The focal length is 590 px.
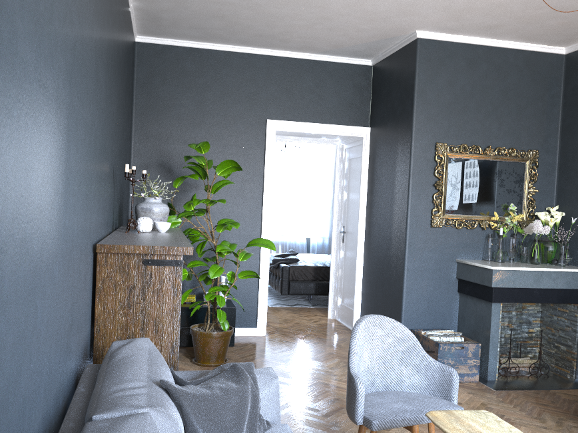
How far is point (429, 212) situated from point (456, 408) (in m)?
2.64

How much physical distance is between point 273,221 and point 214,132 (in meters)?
4.89

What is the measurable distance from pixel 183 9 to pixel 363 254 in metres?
3.10

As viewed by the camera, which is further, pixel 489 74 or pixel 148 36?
pixel 148 36

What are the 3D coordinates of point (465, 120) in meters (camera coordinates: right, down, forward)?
(1.61, -0.88, 5.44)

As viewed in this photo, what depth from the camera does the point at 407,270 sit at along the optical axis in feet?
17.6

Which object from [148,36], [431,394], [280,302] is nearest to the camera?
[431,394]

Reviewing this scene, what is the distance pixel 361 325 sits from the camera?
3157mm

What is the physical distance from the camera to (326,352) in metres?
5.66

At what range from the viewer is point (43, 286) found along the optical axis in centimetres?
160

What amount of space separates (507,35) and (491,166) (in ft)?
3.83

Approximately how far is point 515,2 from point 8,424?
4457 millimetres

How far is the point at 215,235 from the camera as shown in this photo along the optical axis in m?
6.12

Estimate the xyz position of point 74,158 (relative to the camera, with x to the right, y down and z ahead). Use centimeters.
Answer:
(-76, -21, 209)

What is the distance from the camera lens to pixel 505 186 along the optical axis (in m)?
5.53

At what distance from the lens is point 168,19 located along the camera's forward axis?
17.4ft

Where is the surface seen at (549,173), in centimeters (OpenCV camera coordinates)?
(247, -40, 565)

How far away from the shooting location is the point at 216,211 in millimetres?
6109

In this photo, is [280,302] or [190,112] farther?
[280,302]

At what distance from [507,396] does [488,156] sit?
2.15m

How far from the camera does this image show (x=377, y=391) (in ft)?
10.5

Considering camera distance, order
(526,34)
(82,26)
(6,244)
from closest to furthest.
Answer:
1. (6,244)
2. (82,26)
3. (526,34)

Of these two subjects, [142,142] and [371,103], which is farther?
[371,103]
